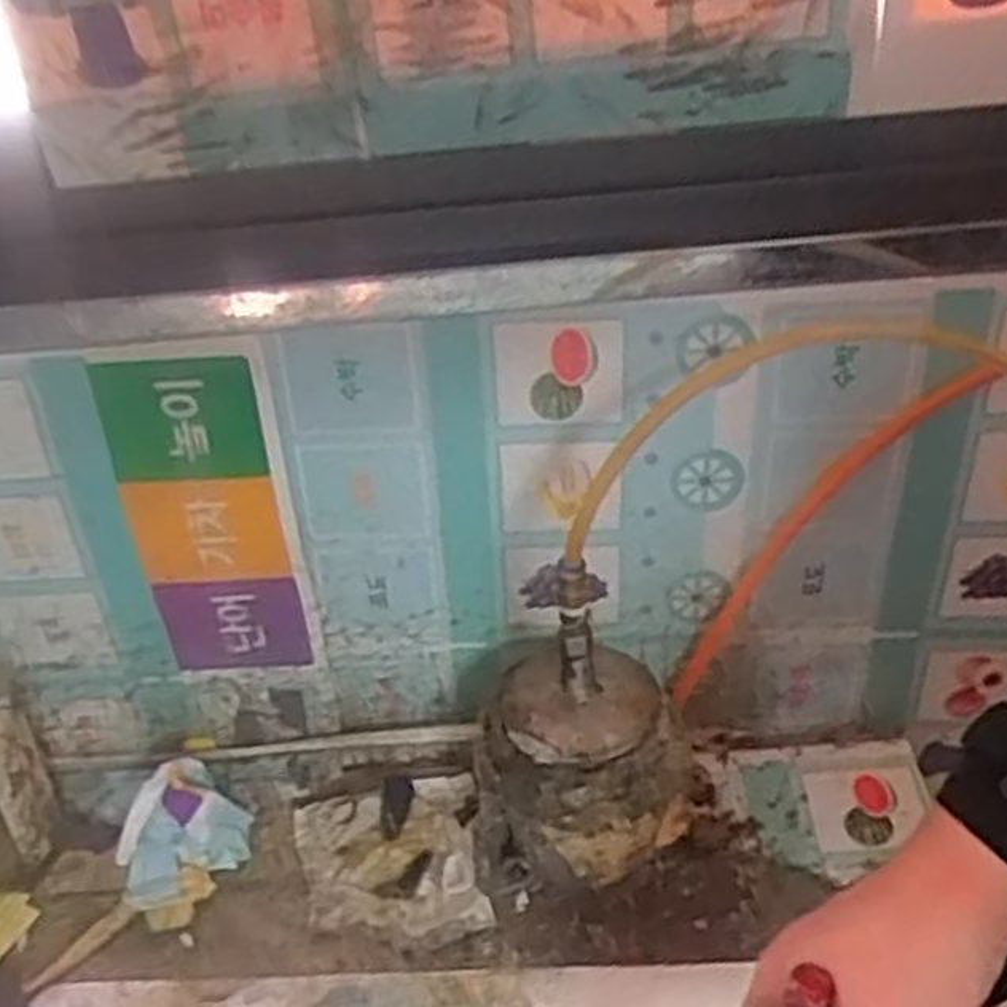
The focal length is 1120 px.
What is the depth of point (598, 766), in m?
0.57
